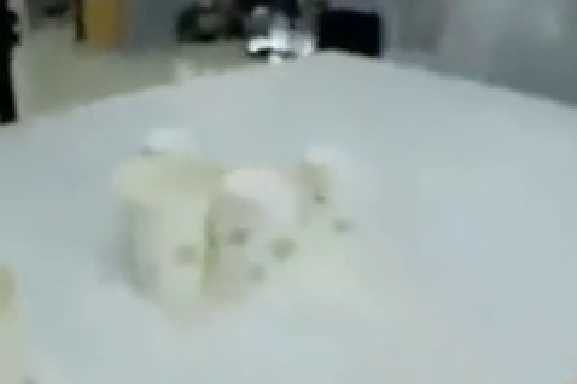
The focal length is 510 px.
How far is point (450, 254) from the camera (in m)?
0.415
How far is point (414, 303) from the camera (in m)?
0.352
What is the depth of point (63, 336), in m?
0.305
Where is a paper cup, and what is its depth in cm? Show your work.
Pixel: (252, 230)
Opposite edges: (253, 170), (253, 288)
Size in pixels = 288 - 170 = 118 px
Actual size ≈ 7.9 cm
Depth = focal length * actual size / size in pixels = 510 * 7.9 / 118 = 34.1 cm
